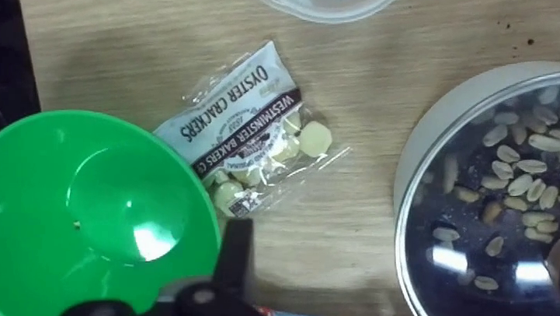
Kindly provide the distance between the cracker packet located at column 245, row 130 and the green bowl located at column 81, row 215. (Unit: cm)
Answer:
Around 13.6 centimeters, point to point.
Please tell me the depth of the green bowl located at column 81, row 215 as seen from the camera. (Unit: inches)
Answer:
About 15.7 inches.
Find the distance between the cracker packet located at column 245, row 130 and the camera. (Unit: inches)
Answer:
13.9 inches or so.
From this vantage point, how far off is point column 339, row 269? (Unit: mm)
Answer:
Roughly 391 millimeters.
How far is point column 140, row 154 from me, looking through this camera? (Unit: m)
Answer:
It's about 0.380 meters away.
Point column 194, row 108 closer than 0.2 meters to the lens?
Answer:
no
